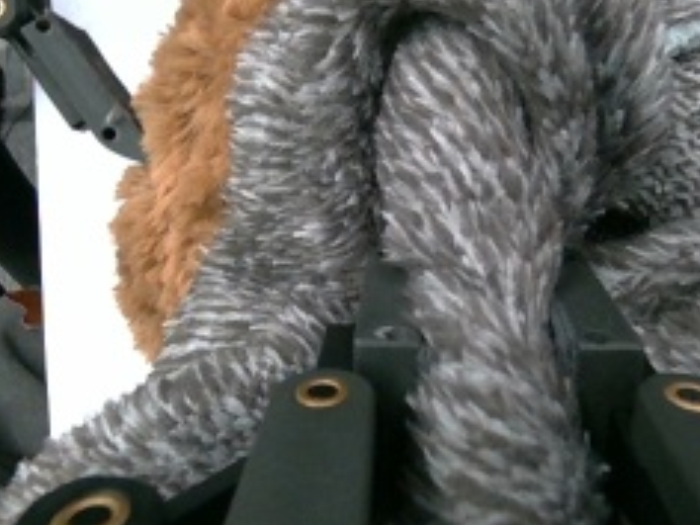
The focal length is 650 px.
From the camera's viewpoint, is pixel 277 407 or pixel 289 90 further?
pixel 289 90

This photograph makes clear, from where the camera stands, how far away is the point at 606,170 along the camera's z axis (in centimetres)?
8.7

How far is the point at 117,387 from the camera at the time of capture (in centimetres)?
24.1

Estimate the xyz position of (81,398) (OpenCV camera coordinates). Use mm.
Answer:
(-96, 49, 243)

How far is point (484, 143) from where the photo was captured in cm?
7.9

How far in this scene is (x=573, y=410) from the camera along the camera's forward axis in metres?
0.073

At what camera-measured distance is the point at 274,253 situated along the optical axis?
0.098 metres

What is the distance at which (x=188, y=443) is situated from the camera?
0.087 meters

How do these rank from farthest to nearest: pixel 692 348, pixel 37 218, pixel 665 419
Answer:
1. pixel 37 218
2. pixel 692 348
3. pixel 665 419

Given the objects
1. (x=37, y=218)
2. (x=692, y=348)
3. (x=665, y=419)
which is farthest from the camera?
(x=37, y=218)

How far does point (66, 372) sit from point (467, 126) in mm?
215

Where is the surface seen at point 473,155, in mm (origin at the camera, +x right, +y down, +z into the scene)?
(15, -13, 79)

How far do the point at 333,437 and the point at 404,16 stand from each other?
0.054 m

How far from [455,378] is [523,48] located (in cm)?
4.1

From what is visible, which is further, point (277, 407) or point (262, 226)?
point (262, 226)

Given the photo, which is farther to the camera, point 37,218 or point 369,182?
point 37,218

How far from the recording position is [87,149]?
29.4cm

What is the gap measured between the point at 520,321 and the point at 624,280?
0.025 m

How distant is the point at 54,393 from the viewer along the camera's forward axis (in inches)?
9.74

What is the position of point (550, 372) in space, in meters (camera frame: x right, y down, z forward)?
(0.023, 0.013, 0.074)

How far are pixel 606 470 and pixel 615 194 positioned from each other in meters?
0.039

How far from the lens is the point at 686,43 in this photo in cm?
8.8

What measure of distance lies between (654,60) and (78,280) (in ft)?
0.782
